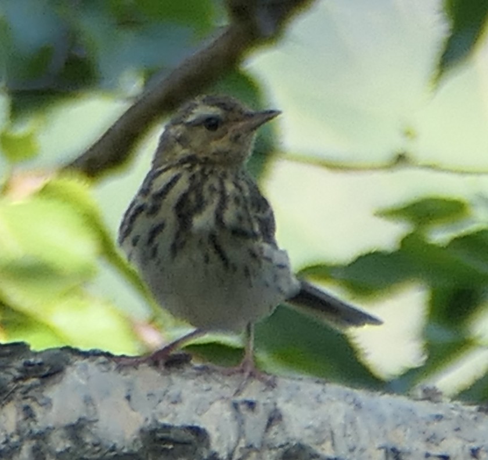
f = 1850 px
**What's the z-distance of the bird from the camera? Round it. Tell me briefly.**
Looks like 48 cm.

**Measured from the camera, is the surface at (473, 265) farther than the surface at (282, 261)?**
no

**The surface at (34, 92) is how far from the camera? Round it. Tell me briefly.**
It's 43 cm away.

**For this image, is the surface at (144, 22) less than 60 cm away from the camera?**
yes

**Say how far the surface at (34, 92) is from the bird seen at (215, 231). Round it. Tell me briefly.**
Looks like 7 cm.

